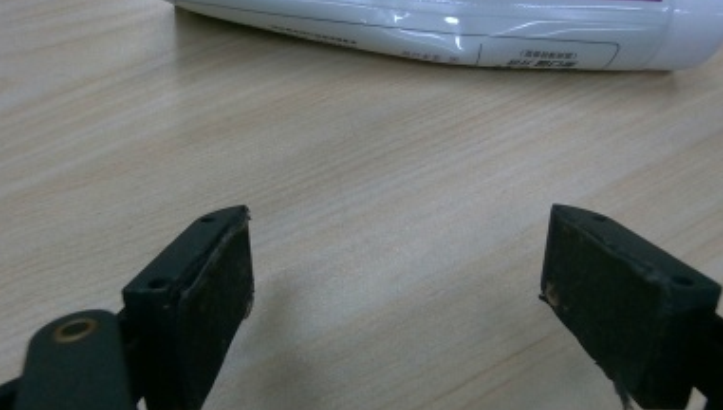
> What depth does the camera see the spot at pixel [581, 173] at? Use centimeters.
About 13.4 cm.
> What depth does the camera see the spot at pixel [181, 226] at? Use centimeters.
About 12.5 cm.
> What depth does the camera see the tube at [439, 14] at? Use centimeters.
About 14.1 cm.
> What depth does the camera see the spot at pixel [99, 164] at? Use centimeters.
About 13.4 cm.
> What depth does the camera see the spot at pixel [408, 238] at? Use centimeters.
About 12.5 cm.
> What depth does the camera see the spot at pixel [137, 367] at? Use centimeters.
About 6.3 cm.
